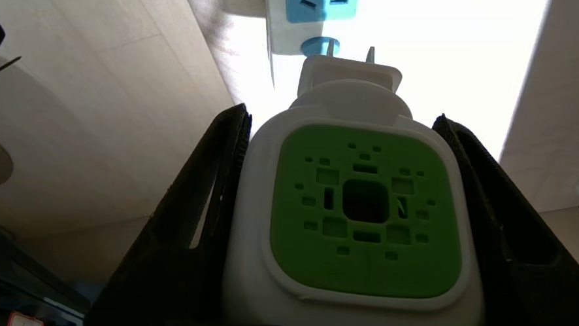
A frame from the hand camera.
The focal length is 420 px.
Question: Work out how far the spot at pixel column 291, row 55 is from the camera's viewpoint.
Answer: About 10.3in.

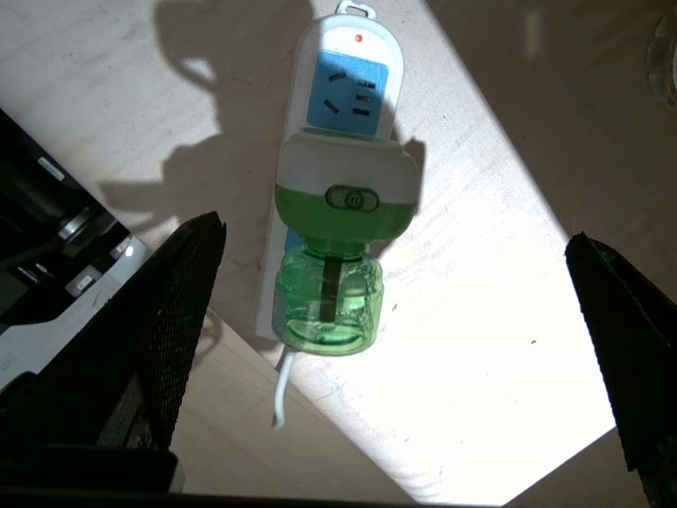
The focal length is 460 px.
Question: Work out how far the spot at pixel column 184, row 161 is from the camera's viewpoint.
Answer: About 10.5in.

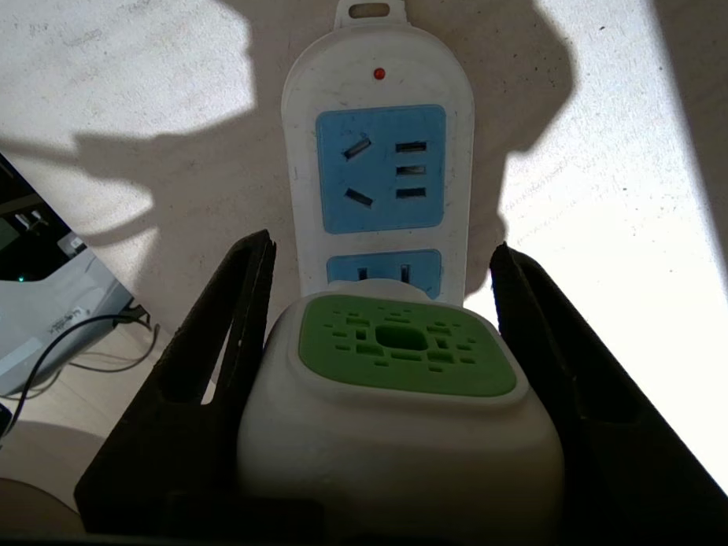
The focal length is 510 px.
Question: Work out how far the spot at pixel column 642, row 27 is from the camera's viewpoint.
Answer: About 6.6in.

